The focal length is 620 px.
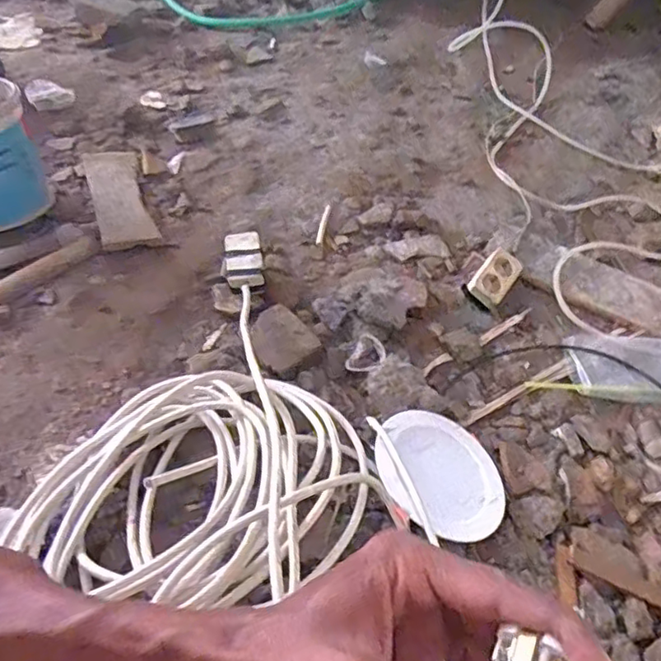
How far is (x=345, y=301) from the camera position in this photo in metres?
0.950

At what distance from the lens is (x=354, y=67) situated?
147.4 centimetres

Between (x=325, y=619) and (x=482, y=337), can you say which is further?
(x=482, y=337)

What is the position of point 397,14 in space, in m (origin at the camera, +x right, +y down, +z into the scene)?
(0.175, -0.826, 1.612)

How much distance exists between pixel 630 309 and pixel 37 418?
922 mm

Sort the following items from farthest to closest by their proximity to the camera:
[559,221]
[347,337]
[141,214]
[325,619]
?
[559,221] → [141,214] → [347,337] → [325,619]

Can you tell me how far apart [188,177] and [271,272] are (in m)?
0.272

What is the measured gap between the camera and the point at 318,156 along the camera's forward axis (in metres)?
1.230

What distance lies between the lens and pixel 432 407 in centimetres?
82.5

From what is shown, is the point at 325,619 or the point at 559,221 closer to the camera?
the point at 325,619

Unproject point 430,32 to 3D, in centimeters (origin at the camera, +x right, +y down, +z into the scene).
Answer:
(25.6, -76.6, 158.3)

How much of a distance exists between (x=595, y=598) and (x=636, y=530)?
133mm

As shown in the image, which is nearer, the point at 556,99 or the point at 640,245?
the point at 640,245

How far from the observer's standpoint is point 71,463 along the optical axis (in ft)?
2.420

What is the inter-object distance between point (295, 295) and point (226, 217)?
214mm

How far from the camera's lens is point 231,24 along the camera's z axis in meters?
1.593

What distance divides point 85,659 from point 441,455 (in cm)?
58.5

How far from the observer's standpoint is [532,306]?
1.019 metres

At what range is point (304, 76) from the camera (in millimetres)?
1437

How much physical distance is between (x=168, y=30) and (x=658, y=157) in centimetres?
120.6

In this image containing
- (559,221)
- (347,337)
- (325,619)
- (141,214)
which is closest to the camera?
(325,619)

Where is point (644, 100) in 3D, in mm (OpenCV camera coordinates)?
(754, -552, 1467)

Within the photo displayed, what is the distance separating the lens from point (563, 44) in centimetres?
161.9
